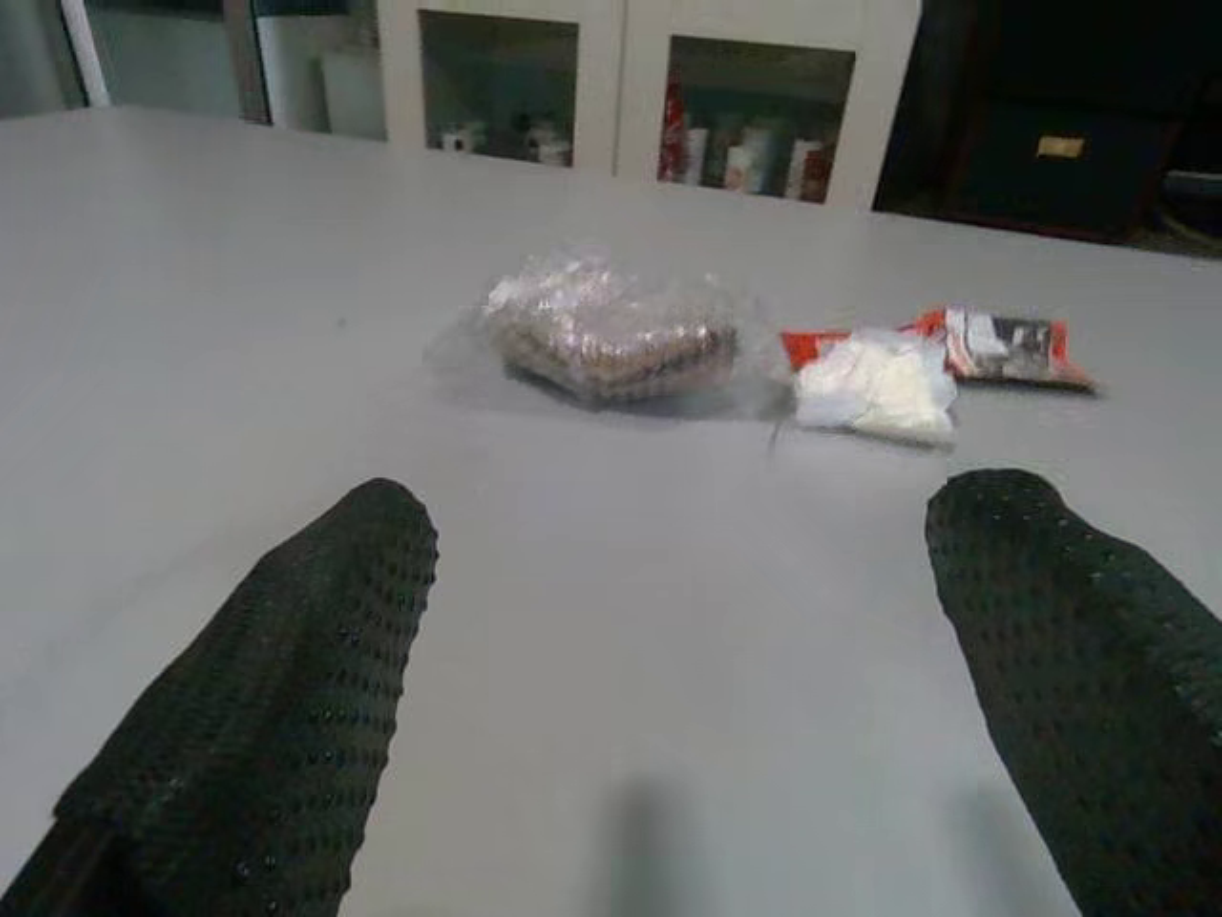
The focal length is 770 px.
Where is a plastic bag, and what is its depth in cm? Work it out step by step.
Location: (881, 383)
Edges: (799, 371), (954, 394)
Size in pixels = √((954 - 799)² + (394 - 371)²) = 157 px
Physical size ≈ 6.5 cm
Depth = focal length × physical size / size in pixels = 770 × 6.5 / 157 = 31.9 cm
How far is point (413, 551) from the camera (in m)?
0.092
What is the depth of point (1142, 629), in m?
0.064
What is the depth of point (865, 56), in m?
0.915
